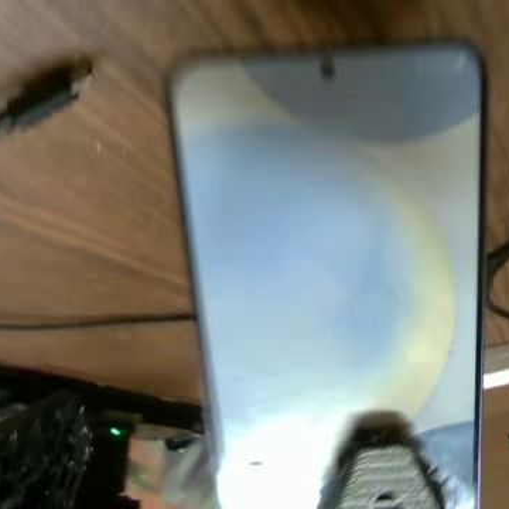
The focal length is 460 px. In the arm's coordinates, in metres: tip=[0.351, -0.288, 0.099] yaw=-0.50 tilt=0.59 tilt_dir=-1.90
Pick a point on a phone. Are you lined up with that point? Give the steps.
Phone: at (330, 140)
Going straight down, the gripper lands at: (296, 285)
Error right in the picture ≈ 0.011 m
Error up in the picture ≈ 0.023 m
Picture right, in the arm's axes = (cos(yaw), sin(yaw)) = (cos(-0.50), sin(-0.50)) = (0.878, -0.479)
Picture up, in the arm's axes = (-sin(yaw), cos(yaw)) = (0.479, 0.878)
Move = error right × picture right + error up × picture up = 0.011 × (0.878, -0.479) + 0.023 × (0.479, 0.878) = (0.021, 0.015) m
Target = tip + move = (0.351, -0.288) + (0.021, 0.015) = (0.372, -0.273) m
Length of the move = √(0.021² + 0.015²) = 0.026 m
Lined up (within 0.02 m)? 0.026 ≥ 0.02, so no
